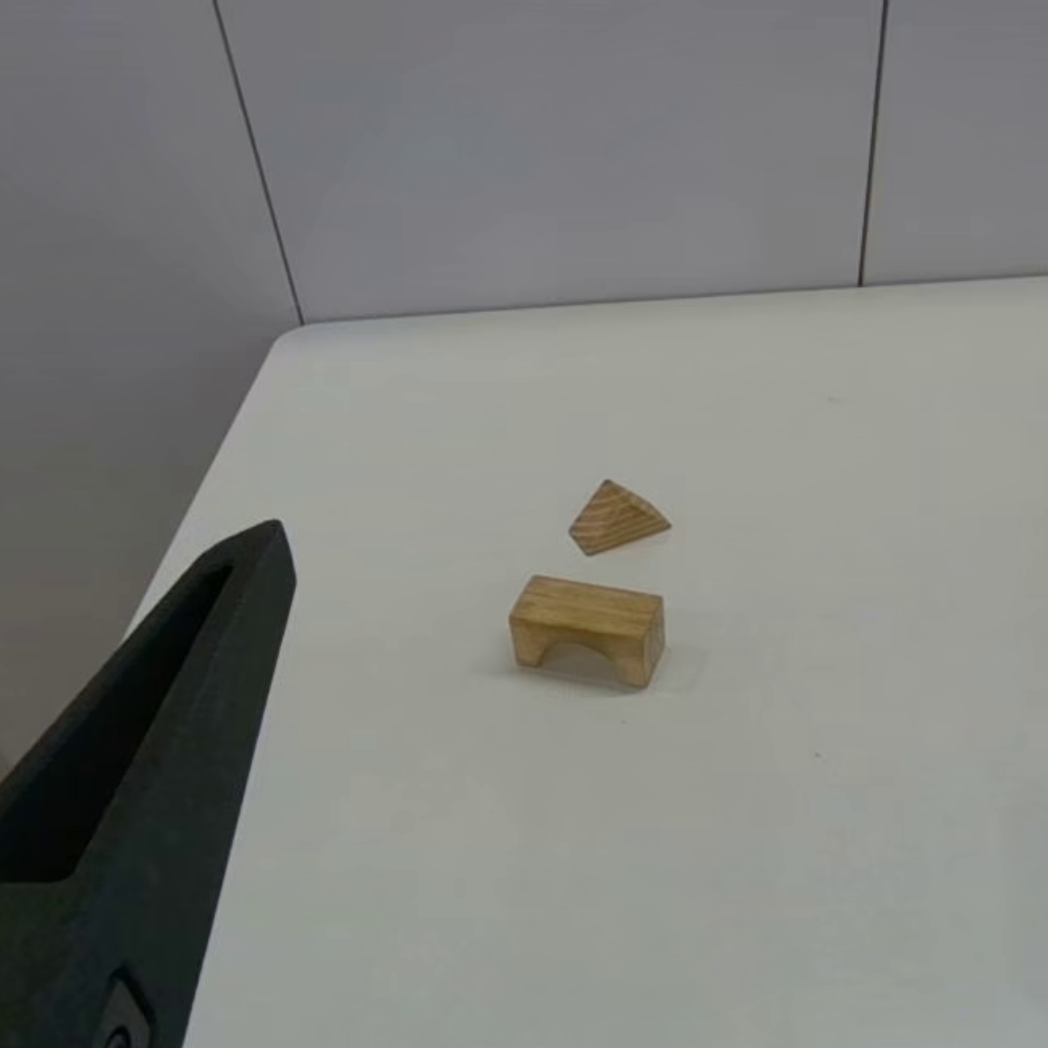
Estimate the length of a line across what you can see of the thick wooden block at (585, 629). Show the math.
Actual size ≈ 6.5 cm
Opposite edges: (511, 616), (662, 643)
Size in the image = √((662 - 511)² + (643 - 616)²) = 153 px
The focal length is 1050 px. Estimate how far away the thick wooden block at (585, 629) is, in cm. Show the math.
Depth = focal length · actual size / size in the image = 1050 · 6.5 / 153 = 44.6 cm
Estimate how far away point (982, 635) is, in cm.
46.2
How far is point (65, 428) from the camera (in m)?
0.802
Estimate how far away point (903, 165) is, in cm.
68.0
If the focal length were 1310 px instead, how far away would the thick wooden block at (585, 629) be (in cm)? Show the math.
Depth = focal length · actual size / size in the image = 1310 · 6.5 / 153 = 55.7 cm
